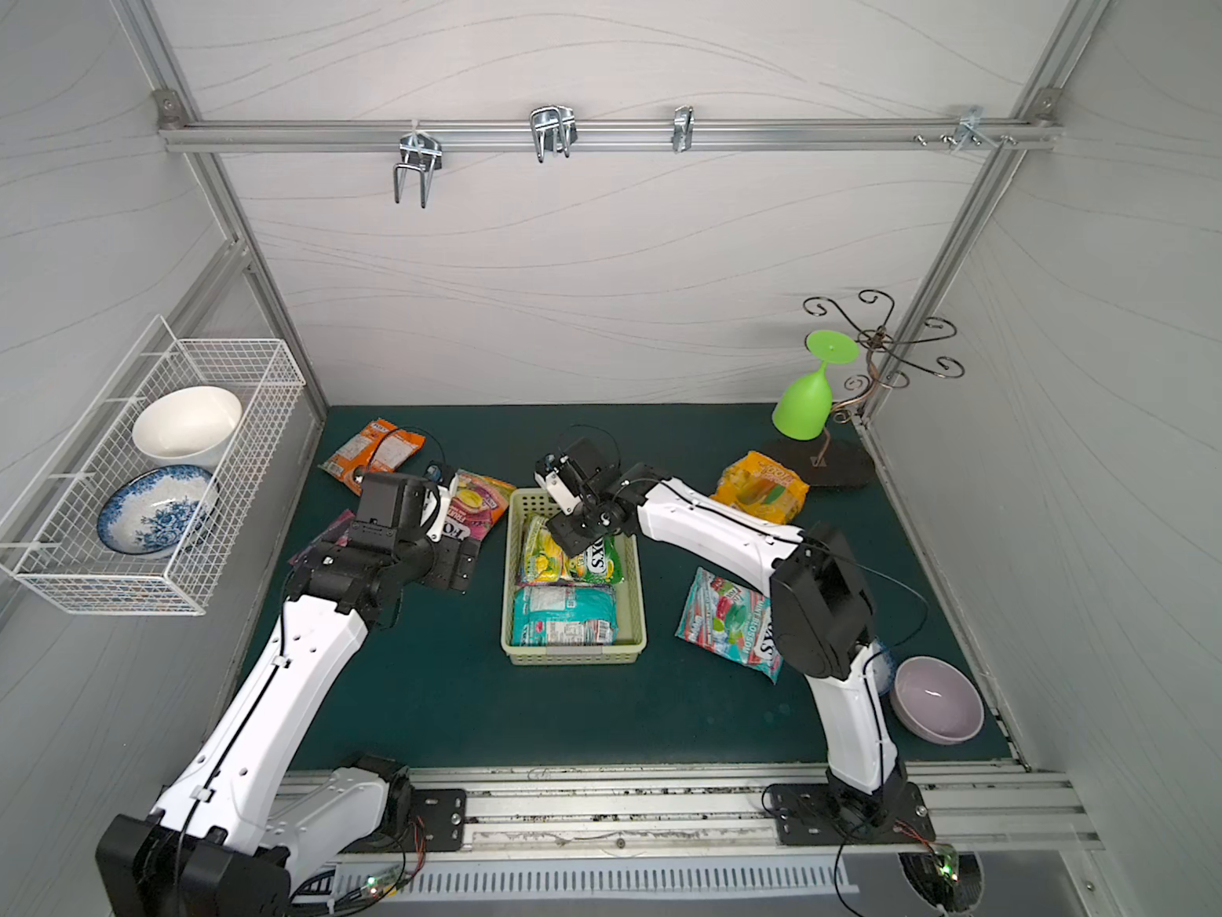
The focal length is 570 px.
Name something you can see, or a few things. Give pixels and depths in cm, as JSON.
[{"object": "teal candy bag", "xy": [541, 614], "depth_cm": 90.6}, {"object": "green plastic wine glass", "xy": [803, 411], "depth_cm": 92.6}, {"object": "bronze wire glass stand", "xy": [821, 461], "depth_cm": 113.4}]
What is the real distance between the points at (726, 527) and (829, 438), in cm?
58.6
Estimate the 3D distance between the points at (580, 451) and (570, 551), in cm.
17.1
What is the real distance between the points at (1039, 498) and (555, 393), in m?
0.858
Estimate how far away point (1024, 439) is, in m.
0.855
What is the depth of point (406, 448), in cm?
115.7
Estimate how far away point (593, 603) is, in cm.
92.3
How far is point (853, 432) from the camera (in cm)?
121.9
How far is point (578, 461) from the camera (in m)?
0.739
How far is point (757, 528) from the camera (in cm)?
58.2
